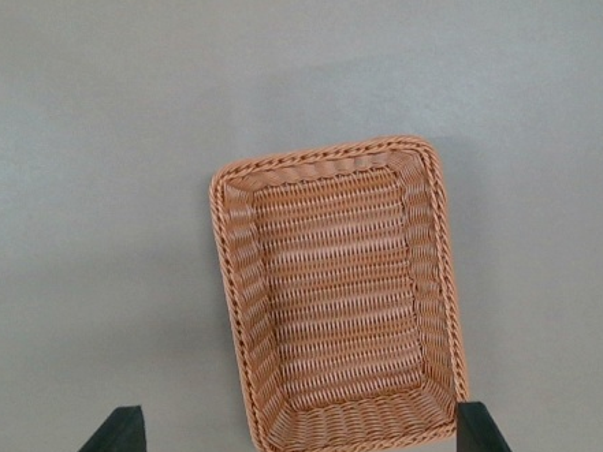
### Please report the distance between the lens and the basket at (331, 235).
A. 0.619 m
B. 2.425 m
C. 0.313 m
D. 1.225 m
A

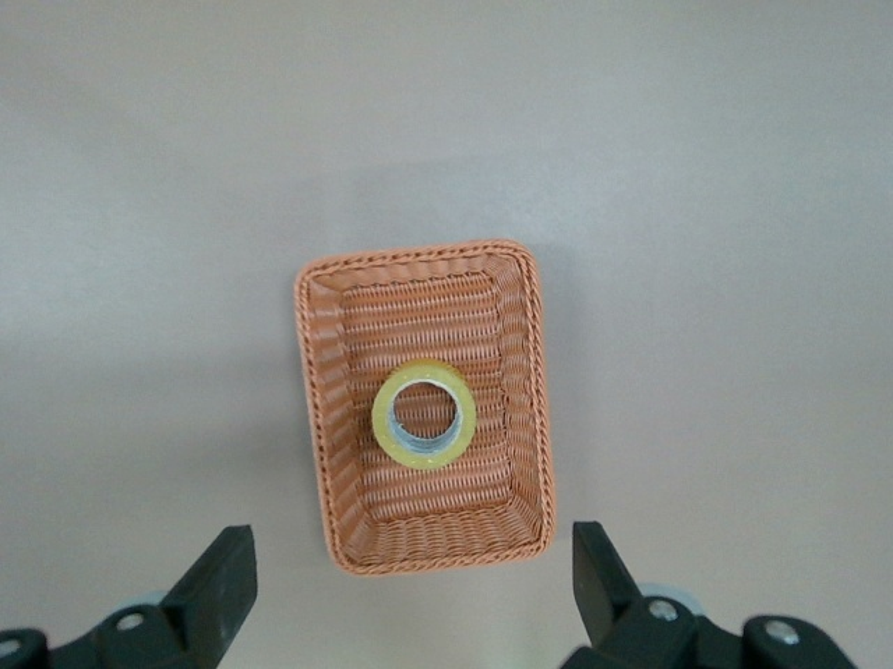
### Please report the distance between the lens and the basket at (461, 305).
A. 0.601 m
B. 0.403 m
A

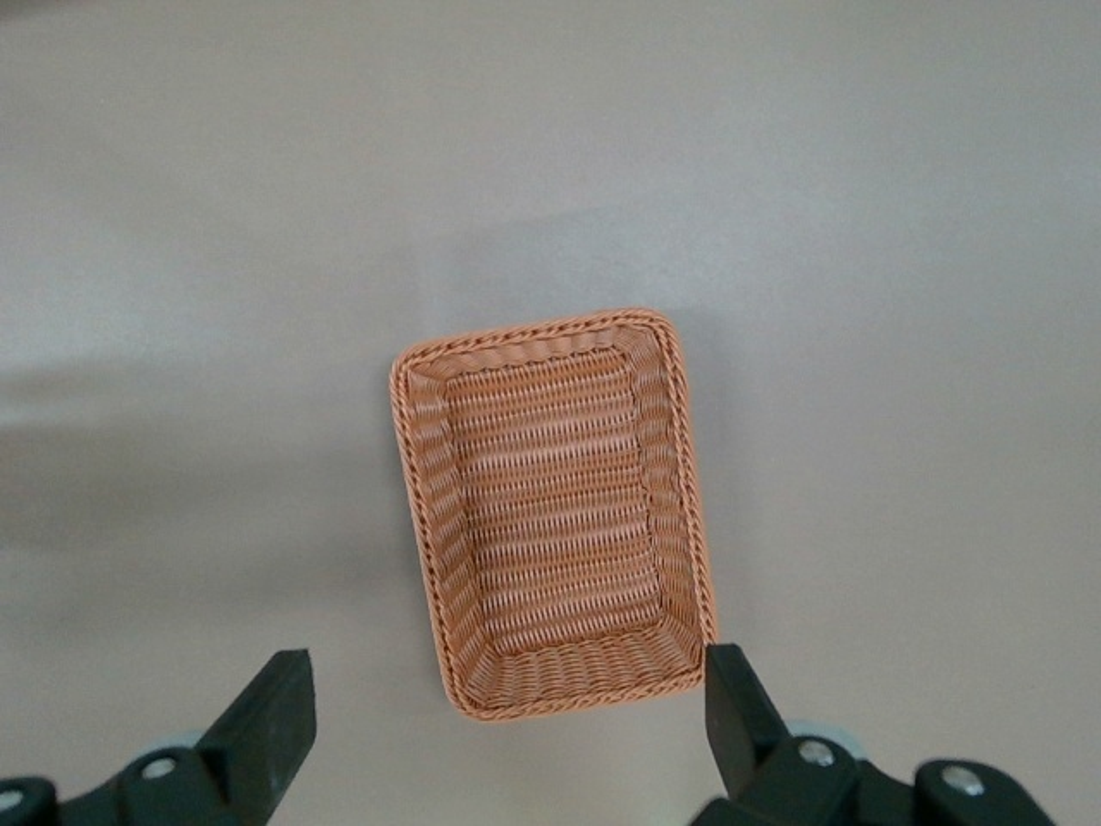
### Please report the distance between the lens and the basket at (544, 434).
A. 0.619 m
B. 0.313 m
A

